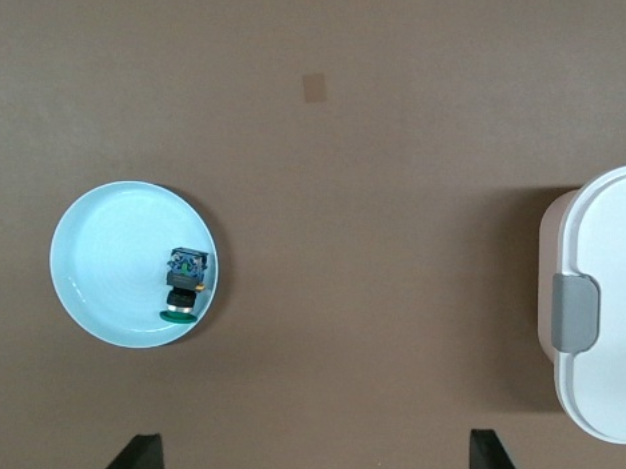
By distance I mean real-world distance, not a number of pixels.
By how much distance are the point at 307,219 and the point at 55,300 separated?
303mm

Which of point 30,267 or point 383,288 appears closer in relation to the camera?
point 383,288

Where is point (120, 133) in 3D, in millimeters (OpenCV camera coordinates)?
(-207, -109, 578)

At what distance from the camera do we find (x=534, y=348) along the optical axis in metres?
0.56

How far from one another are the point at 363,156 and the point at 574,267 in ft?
0.81

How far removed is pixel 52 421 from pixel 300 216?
381mm

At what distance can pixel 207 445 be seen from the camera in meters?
0.61

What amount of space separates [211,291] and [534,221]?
35.8cm

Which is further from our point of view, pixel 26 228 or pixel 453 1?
pixel 26 228

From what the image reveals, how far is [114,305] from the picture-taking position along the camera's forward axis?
596mm

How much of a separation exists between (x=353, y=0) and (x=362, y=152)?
15.7cm

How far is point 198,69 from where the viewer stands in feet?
1.85

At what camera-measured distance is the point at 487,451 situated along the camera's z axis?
0.13m

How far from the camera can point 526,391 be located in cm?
56.3

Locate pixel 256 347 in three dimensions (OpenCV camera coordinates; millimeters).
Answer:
(-62, 128, 588)

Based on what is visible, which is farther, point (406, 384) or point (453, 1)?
point (406, 384)

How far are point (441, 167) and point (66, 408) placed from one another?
20.13 inches

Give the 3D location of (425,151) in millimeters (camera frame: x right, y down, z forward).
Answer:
(120, -89, 548)

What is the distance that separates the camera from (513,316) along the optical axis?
0.56 m

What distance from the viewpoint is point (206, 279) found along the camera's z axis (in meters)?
0.57

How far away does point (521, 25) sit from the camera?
52.5 cm
